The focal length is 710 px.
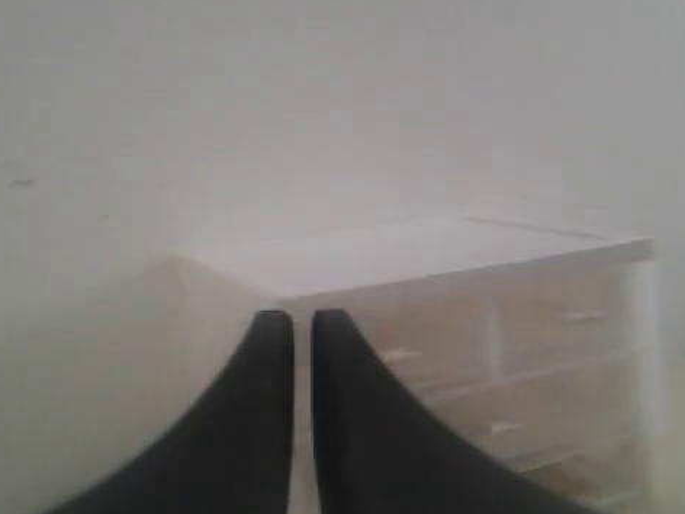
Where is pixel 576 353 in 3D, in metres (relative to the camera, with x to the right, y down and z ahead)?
(0.193, 0.079, 0.616)

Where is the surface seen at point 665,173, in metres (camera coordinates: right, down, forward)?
(0.383, -0.101, 0.874)

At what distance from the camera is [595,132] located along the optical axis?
2.669ft

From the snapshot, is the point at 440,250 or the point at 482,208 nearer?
the point at 440,250

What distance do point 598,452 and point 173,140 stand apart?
0.46 meters

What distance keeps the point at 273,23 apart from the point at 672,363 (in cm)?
66.7

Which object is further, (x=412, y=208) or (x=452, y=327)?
(x=412, y=208)

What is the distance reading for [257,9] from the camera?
2.000ft

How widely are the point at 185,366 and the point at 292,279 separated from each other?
0.20 metres

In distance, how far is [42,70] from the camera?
1.783 feet

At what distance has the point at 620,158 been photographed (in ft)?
2.75

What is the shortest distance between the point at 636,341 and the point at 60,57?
1.755 ft

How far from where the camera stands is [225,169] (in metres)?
0.63

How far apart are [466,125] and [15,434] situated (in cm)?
50.7

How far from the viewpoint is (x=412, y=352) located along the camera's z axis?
54.3cm

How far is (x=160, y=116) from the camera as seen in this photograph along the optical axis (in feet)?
1.94

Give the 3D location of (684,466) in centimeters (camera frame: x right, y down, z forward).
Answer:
(31.0, 18.9, 69.5)

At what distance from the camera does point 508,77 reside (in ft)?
2.45

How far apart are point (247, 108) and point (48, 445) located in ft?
1.10

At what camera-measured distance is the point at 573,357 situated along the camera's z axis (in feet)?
2.02

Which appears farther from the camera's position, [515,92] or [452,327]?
[515,92]
